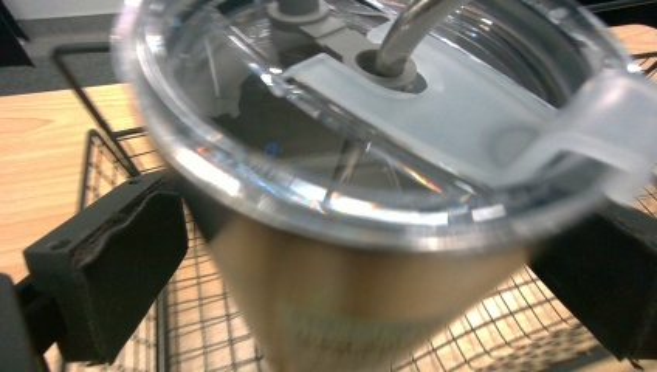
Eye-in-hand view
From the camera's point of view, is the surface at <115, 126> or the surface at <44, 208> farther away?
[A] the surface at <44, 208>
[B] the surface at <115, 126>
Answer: B
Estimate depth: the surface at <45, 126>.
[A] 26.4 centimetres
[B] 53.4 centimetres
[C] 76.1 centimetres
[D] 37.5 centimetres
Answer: A
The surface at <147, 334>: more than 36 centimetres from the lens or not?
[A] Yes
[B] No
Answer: B
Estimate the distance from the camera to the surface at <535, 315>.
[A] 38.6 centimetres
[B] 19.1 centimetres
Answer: B
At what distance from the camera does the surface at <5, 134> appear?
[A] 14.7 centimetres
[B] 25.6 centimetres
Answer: B
